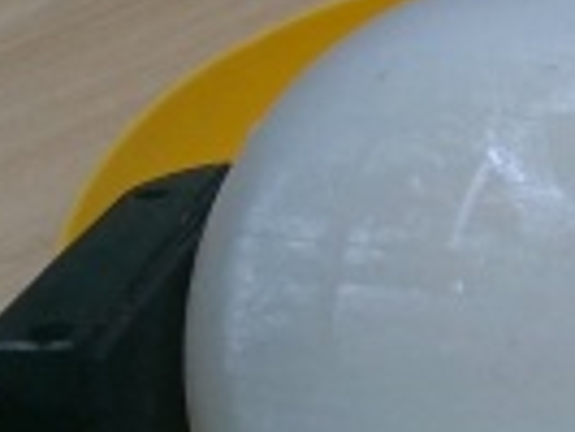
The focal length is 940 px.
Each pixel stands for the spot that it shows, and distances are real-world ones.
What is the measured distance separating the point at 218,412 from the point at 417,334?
0.016m

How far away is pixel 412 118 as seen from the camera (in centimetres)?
7.5

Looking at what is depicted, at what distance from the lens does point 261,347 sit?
0.073 metres

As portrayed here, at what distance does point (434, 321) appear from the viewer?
6.9 centimetres

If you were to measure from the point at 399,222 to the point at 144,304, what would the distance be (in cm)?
2.1

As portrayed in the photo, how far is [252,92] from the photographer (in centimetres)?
18.9

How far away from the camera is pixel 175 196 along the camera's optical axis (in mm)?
94

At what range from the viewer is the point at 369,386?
0.227 feet

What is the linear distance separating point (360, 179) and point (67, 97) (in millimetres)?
190

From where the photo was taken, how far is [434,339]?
68 millimetres

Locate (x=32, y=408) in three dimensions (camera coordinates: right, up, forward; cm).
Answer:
(-1.7, -1.3, 7.2)

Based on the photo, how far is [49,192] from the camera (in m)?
0.239

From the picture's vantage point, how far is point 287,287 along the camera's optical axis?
0.241ft

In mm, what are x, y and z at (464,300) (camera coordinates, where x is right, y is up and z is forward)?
(13, -6, 69)

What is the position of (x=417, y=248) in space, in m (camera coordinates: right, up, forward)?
(0.010, -0.002, 0.071)
